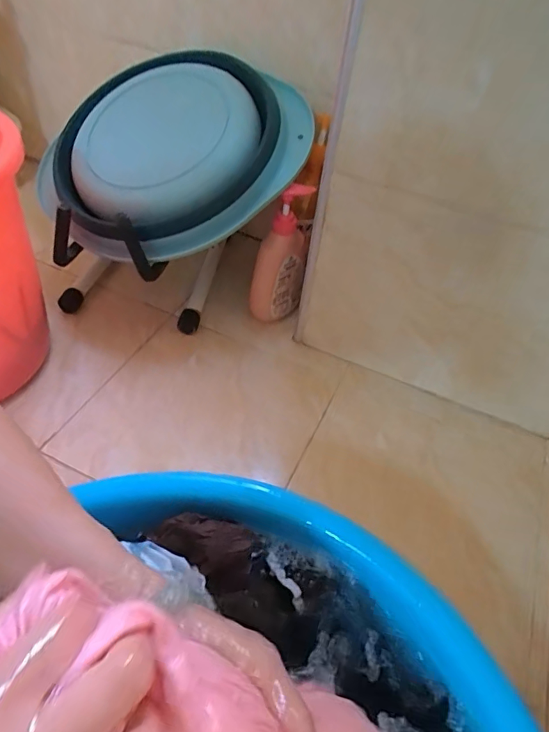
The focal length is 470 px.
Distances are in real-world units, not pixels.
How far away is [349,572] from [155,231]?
18.47 inches

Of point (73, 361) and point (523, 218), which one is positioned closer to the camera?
point (523, 218)

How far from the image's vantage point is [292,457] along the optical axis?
62.2cm

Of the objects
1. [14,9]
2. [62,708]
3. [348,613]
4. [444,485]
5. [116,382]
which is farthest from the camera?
[14,9]

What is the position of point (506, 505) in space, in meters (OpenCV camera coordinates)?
(0.301, 0.181, 0.611)

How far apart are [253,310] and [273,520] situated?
439mm

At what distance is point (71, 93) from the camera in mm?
906

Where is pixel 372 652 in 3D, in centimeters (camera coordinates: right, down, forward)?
(7.1, 20.7, 34.1)

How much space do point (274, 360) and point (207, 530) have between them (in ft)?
1.342

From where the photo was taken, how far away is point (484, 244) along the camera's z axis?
0.536 meters

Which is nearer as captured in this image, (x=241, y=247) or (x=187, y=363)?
(x=187, y=363)

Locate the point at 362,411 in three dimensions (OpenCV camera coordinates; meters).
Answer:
(0.128, 0.066, 0.685)

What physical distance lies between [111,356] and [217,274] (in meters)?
0.330

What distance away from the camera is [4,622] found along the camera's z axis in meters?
0.196

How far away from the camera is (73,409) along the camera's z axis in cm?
64.1

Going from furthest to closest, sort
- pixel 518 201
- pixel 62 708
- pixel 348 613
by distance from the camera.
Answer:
pixel 518 201 → pixel 348 613 → pixel 62 708

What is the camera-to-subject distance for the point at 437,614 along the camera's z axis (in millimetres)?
350

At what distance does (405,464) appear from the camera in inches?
24.49

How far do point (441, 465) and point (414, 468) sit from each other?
39 millimetres

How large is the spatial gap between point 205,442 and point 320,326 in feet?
0.844

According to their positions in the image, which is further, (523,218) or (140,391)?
(140,391)

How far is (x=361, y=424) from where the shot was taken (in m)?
0.666

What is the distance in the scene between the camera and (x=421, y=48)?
51.1 cm
